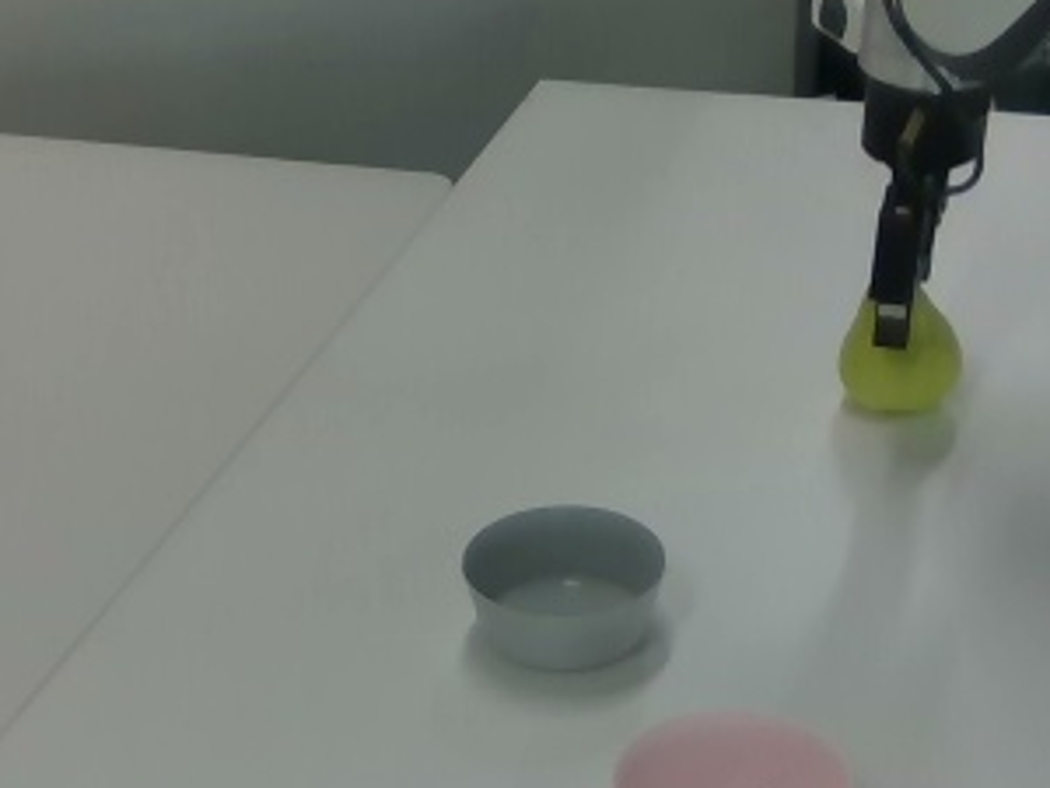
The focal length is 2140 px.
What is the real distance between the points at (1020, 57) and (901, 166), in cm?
18.5
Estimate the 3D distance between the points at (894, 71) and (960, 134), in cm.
6.0
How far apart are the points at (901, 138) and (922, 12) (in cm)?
17.0
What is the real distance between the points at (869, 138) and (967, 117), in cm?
6.0
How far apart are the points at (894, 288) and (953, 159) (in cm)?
8.3
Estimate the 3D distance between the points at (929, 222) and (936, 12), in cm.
22.5
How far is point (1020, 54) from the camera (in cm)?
110.9
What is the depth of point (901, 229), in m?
1.286
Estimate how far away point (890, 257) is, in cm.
129.6
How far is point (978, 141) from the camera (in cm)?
129.4
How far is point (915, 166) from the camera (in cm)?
129.1
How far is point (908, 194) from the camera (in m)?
1.304
